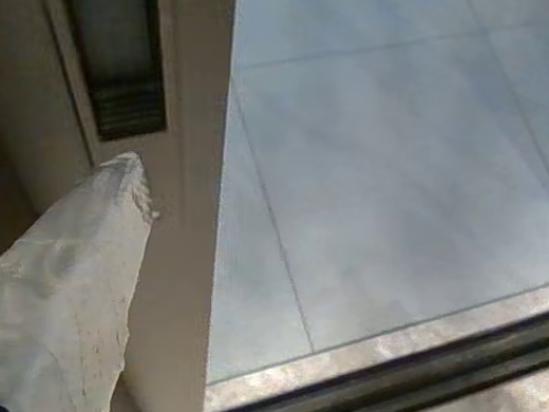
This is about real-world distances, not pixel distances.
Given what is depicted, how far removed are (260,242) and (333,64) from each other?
414mm

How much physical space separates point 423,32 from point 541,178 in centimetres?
40.4

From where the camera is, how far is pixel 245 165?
1.294 m

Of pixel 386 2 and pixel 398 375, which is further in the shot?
pixel 386 2

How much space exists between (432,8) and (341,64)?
0.884 ft

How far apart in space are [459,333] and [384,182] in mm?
320

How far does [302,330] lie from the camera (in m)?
1.196

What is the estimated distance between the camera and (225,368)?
1158mm

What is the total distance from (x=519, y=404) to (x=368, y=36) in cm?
79.5

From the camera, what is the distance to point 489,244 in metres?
1.291

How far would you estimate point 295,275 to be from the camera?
4.035 feet

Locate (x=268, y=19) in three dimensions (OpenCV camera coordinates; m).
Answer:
(-0.009, -0.386, 1.423)

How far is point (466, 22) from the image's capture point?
58.55 inches

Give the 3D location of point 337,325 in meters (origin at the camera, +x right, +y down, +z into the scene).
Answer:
(0.113, 0.211, 1.206)

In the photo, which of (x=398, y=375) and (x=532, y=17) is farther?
(x=532, y=17)

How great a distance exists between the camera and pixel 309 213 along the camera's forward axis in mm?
1275

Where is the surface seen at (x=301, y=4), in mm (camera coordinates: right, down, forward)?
(59, -425, 1448)

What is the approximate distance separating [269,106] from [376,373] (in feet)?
1.797

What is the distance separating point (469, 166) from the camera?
1.352 m

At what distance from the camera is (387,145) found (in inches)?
53.08

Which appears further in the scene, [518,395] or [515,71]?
[515,71]
